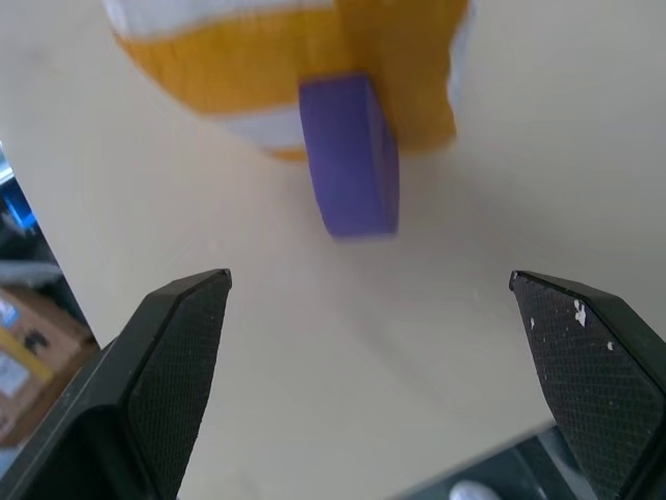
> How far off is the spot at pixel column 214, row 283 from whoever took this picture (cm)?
Approximately 9.2cm
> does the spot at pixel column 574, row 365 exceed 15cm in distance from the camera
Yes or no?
No
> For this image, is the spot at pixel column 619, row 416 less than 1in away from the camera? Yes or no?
No
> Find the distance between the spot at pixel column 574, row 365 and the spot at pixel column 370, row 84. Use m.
Approximately 0.085m
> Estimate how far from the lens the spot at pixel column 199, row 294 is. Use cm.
Approximately 8.4cm
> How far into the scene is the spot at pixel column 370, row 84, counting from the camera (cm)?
Approximately 11.4cm
